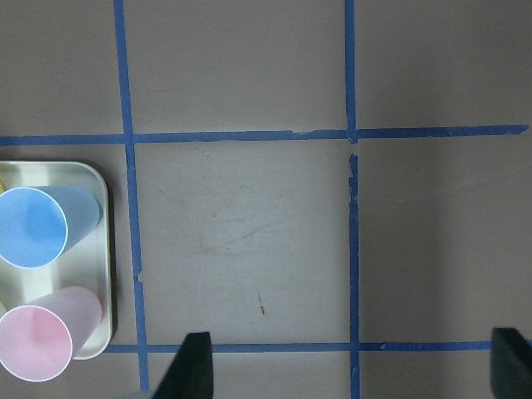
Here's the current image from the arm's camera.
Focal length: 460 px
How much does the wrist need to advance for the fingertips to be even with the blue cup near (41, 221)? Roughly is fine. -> About 316 millimetres along the axis.
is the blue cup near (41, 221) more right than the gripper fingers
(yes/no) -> No
